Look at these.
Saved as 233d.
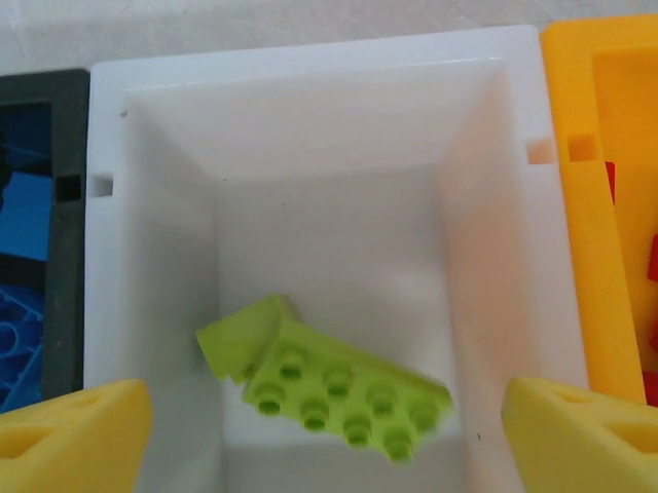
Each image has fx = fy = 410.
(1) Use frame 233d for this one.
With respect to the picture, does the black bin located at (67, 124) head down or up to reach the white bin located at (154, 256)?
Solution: Down.
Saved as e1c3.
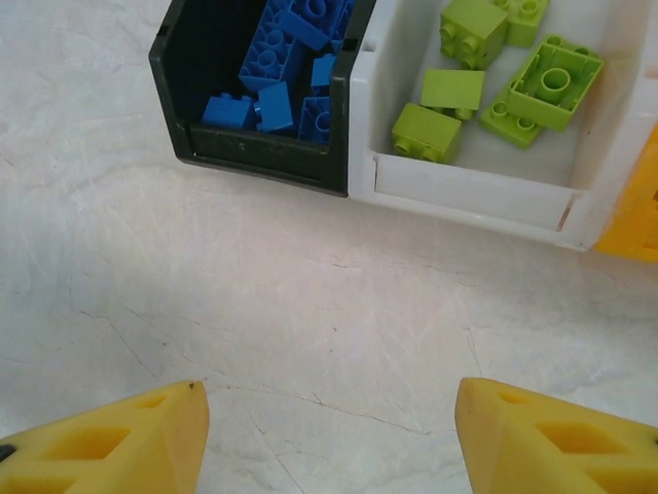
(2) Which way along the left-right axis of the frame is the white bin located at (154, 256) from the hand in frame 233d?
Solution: Left.
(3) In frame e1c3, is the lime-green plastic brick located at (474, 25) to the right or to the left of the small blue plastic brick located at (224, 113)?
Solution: Right.
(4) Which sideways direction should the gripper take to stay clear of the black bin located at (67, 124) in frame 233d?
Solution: Right.
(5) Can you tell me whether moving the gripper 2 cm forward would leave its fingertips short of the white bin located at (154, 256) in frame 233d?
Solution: Yes.
